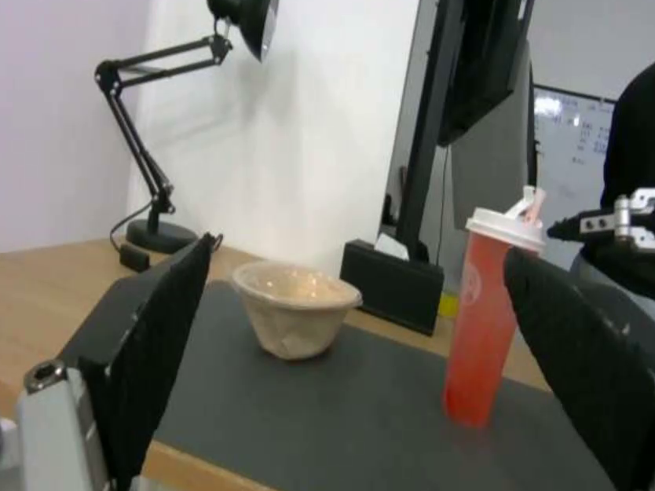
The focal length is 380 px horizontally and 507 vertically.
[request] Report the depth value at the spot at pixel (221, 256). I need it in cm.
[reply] It's 88.9 centimeters away.
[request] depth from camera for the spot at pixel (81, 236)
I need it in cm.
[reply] It's about 93.9 centimeters away.
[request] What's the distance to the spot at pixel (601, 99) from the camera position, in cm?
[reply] 271.5 centimeters.
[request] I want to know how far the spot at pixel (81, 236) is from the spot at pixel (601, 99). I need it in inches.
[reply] Around 126.6 inches.
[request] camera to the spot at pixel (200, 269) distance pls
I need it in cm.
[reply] I'd estimate 12.3 centimeters.
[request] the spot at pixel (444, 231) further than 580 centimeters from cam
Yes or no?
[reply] no
